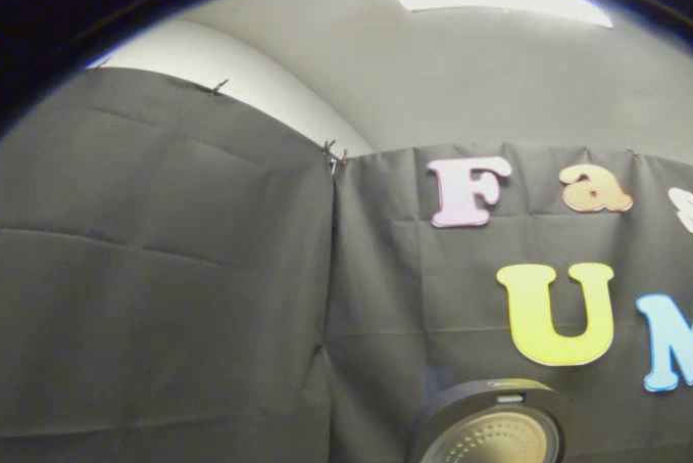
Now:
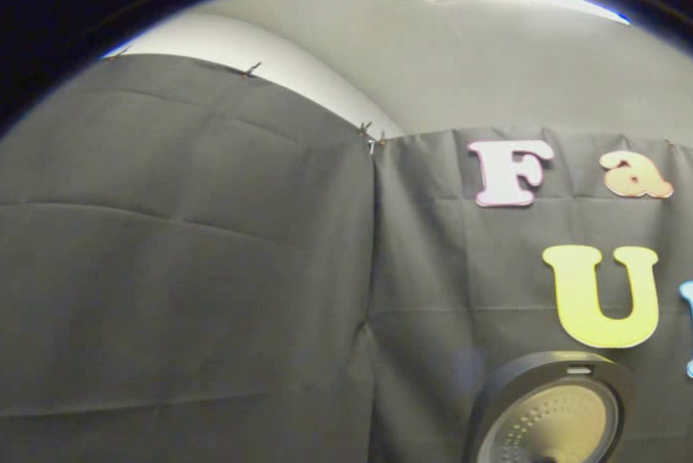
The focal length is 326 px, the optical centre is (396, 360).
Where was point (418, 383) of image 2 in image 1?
[374, 404]
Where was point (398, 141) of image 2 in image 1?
[359, 160]
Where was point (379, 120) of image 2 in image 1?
[345, 137]
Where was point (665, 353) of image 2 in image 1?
[621, 368]
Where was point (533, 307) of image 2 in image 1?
[486, 327]
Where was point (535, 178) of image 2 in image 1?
[492, 196]
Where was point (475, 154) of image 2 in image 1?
[433, 173]
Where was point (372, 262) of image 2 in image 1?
[329, 284]
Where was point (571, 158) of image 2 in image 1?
[529, 175]
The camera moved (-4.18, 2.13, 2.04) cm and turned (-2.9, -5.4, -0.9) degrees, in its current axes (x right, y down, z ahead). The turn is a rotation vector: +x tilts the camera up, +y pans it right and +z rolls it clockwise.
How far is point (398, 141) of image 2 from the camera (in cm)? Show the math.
Same point in image 1: (359, 160)
Lens distortion: too large to triangulate
Estimated depth ≈ 107.1 cm
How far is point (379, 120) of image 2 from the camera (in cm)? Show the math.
Same point in image 1: (345, 137)
Lens distortion: too large to triangulate
Estimated depth ≈ 228.4 cm
